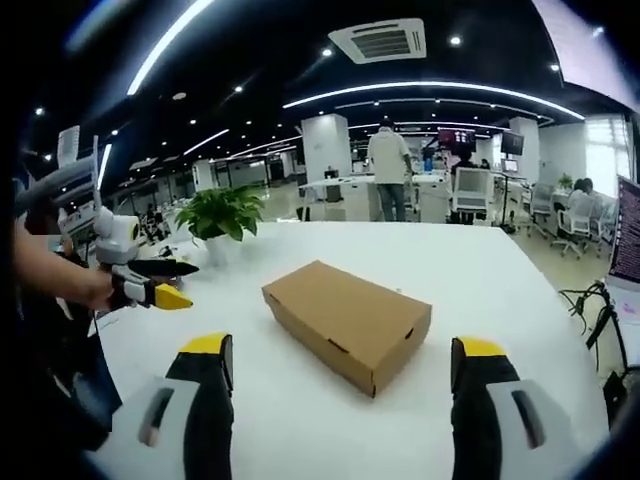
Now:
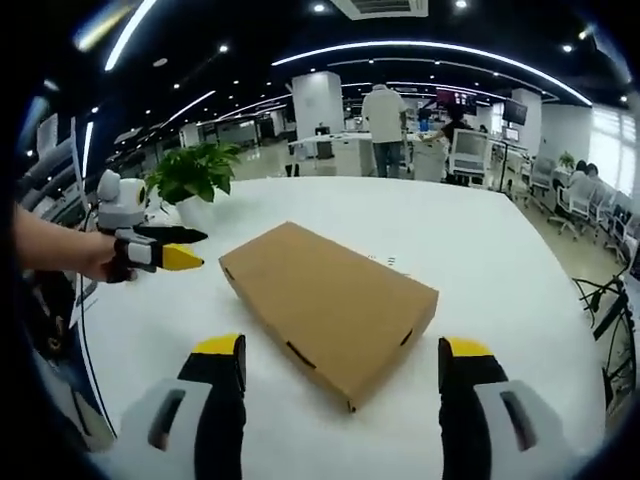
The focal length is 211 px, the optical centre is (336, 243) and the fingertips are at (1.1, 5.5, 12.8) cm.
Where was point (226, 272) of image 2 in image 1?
[270, 297]
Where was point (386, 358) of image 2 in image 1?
[395, 345]
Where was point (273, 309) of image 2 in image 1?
[314, 319]
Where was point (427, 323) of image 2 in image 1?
[425, 330]
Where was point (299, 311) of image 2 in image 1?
[333, 320]
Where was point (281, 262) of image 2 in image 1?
[315, 289]
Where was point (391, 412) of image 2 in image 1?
[403, 398]
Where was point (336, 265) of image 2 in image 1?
[357, 290]
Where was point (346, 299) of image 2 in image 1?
[365, 311]
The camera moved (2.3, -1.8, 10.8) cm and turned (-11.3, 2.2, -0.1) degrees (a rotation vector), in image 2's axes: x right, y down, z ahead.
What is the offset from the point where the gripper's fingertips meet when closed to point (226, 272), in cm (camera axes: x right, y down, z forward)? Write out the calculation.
In image 1: (270, 297)
Lens distortion: too large to triangulate
Depth by eye ≈ 29.3 cm
Right of the camera ≈ -17.0 cm
Down from the camera ≈ 4.5 cm
Offset = (right, down, depth) − fingertips = (-17.0, 4.5, 29.3) − (1.1, 5.5, 12.8) = (-18.1, -1.0, 16.5) cm
Between the fingers? no
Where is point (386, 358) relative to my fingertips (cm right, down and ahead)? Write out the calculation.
In image 1: (395, 345)
Lens distortion: noticeable, but triangulation still works here
Corrected for the turn = (395, 345) rotated by (11.3, -2.2, 0.1) degrees = (382, 297)
Parallax in y = 297 − 358 = -61 px
Pixels from centre = 297 − 243 = 54 px
Depth = (focal length × move down − pixels from centre × move ahead) / parallax = (211 × (-1.8) − 54 × 10.8) / (-61) = (-379.8 − 583.2) / (-61) = -963 / (-61) = 15.8 cm
Right of the camera ≈ 4.3 cm
Down from the camera ≈ 9.8 cm
Offset = (right, down, depth) − fingertips = (4.3, 9.8, 15.8) − (1.1, 5.5, 12.8) = (3.2, 4.3, 3.0) cm
Between the fingers? no
